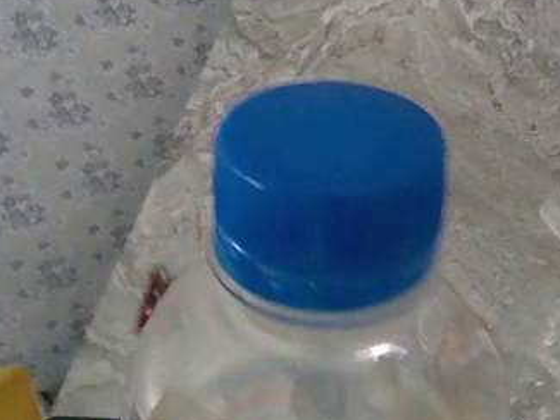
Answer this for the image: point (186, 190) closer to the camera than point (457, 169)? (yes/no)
no
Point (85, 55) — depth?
~70.1 cm
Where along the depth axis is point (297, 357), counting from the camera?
~8.8 cm
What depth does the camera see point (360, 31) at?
~55.7 cm
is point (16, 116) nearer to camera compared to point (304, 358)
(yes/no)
no
